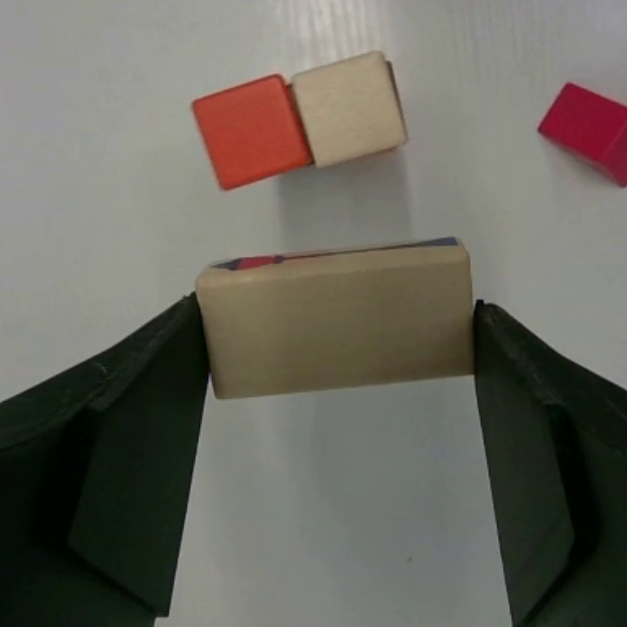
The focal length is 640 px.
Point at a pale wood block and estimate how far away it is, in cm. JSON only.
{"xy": [378, 315], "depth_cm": 13.7}
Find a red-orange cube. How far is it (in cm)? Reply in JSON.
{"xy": [248, 122], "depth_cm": 19.7}
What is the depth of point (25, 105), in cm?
32.8
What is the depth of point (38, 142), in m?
0.331
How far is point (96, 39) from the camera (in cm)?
32.2
